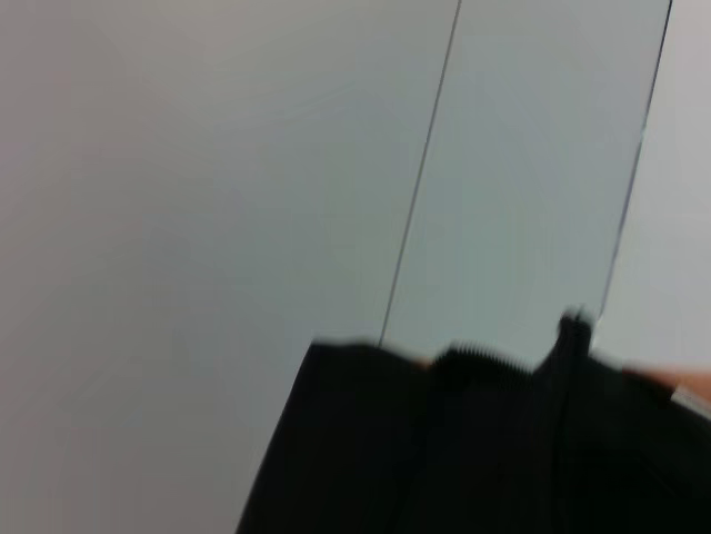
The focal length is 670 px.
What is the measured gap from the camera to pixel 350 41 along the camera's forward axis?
1.599 ft

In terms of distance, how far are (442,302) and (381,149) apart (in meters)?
0.169

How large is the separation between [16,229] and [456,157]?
373 mm

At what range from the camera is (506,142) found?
651mm

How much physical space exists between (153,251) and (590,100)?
0.542m

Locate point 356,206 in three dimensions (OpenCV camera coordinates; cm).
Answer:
(0.6, -4.9, 52.3)

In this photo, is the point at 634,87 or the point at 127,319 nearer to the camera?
the point at 127,319

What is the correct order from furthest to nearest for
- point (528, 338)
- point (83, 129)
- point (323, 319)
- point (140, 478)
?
point (528, 338) → point (323, 319) → point (140, 478) → point (83, 129)

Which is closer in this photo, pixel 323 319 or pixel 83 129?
pixel 83 129

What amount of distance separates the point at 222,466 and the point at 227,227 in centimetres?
16.8

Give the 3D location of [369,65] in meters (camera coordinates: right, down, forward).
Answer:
(0.016, -0.152, 0.505)

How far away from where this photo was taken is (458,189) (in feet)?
2.007

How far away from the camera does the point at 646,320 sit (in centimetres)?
83.3

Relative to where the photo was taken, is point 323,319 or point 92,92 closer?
point 92,92

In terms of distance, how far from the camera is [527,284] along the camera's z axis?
28.78 inches

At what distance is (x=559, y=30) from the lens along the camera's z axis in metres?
0.678

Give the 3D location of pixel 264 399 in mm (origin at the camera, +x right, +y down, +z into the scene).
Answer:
(-60, 94, 489)

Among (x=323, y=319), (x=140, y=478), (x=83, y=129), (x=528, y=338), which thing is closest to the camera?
(x=83, y=129)

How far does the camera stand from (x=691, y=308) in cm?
80.3

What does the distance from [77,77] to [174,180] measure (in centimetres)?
7.8

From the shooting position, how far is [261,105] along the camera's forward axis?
44.4 centimetres

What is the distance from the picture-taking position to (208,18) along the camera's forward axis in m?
0.409

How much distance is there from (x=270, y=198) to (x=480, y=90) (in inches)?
9.85
